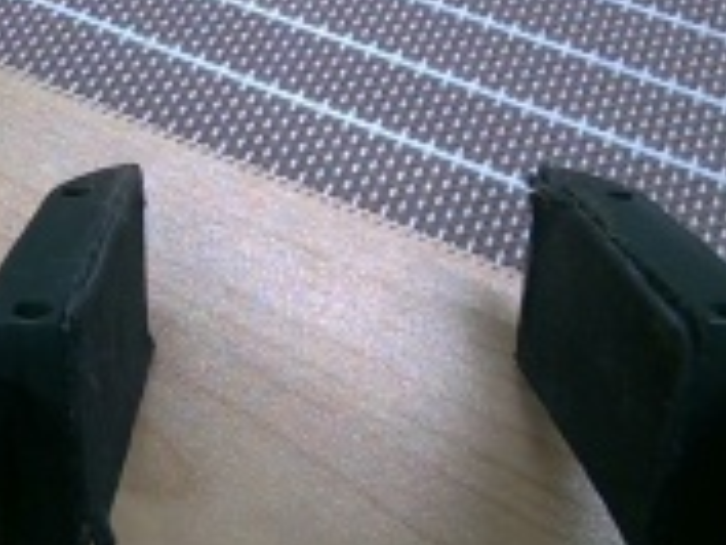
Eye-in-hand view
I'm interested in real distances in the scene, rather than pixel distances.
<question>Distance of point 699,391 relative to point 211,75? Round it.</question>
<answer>around 0.08 m</answer>
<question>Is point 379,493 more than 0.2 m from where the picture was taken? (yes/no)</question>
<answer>no</answer>
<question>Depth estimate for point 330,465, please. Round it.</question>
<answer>around 0.10 m</answer>
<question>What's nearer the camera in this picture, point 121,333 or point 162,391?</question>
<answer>point 121,333</answer>
